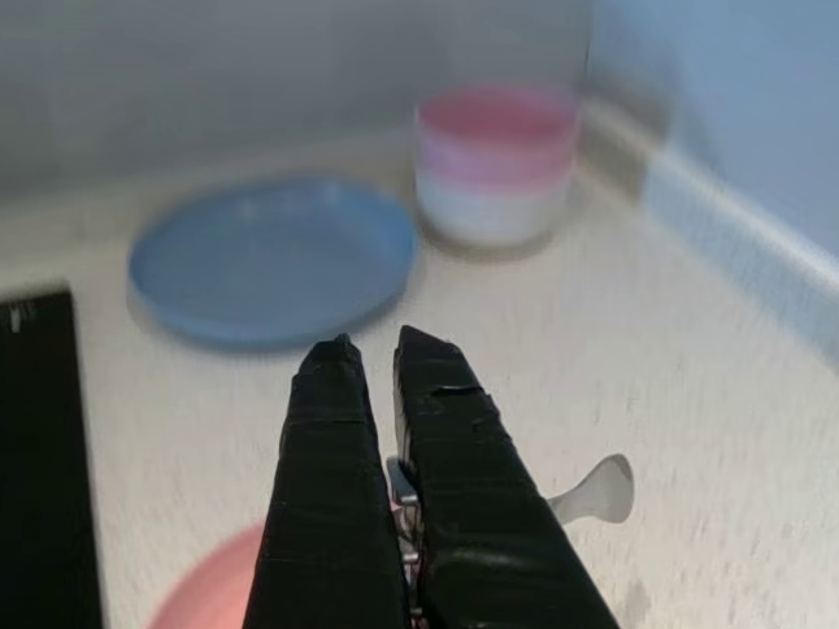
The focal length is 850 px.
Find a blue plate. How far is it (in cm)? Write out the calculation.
Location: (264, 269)
Endpoints: (134, 288), (416, 241)
Size in the image = √((416 - 134)² + (288 - 241)²) = 286 px
Physical size ≈ 19.6 cm
Distance from the camera = focal length · physical size / size in the image = 850 · 19.6 / 286 = 58.3 cm
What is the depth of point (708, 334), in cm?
52.0
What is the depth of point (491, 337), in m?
0.533
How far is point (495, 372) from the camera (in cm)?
50.4
